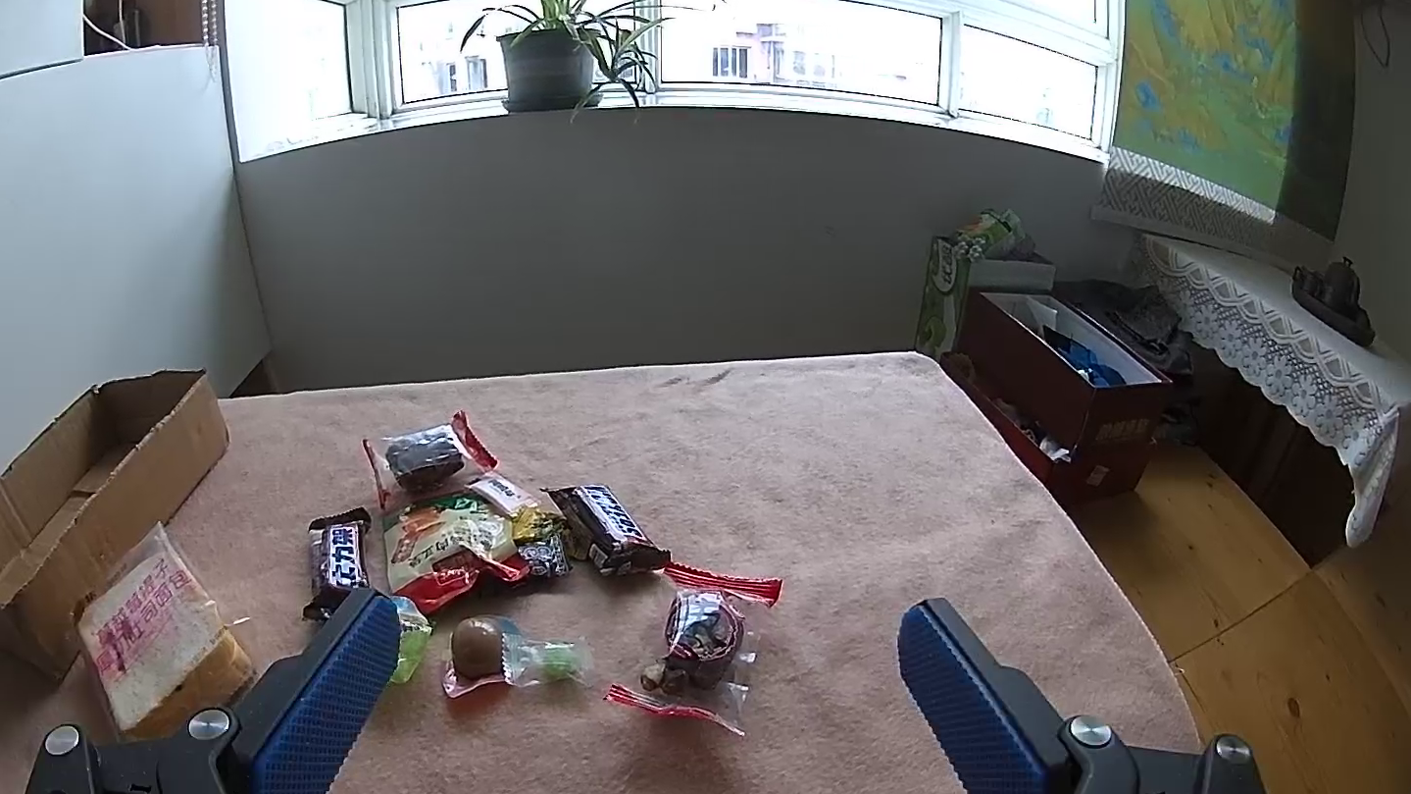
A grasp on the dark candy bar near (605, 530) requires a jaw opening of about 0.03 meters.
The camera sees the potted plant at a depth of 0.61 meters.
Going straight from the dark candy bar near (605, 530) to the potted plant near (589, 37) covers 0.60 meters.
